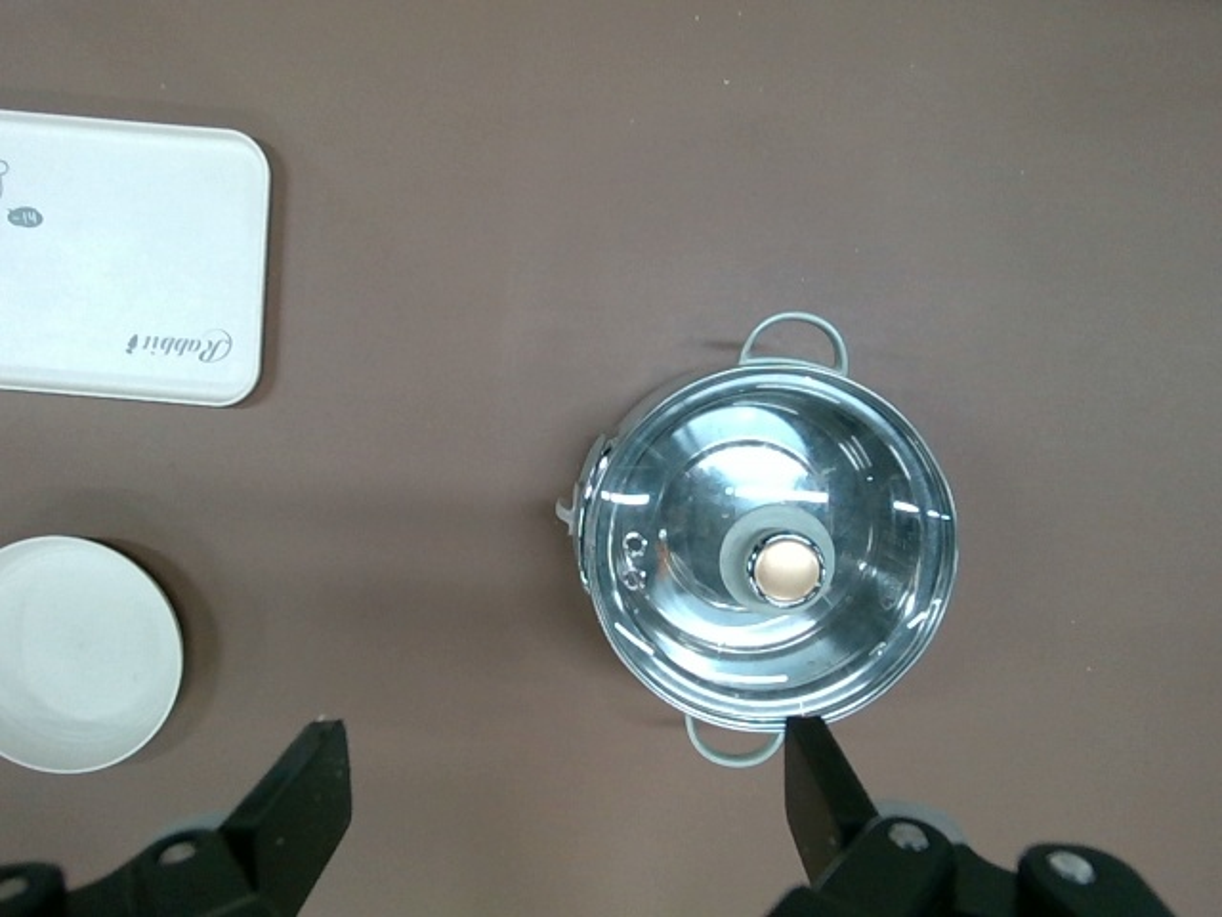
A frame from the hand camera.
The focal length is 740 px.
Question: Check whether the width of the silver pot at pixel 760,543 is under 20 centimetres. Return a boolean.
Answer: False

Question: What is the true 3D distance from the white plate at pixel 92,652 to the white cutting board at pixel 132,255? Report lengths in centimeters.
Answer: 33.5 centimetres

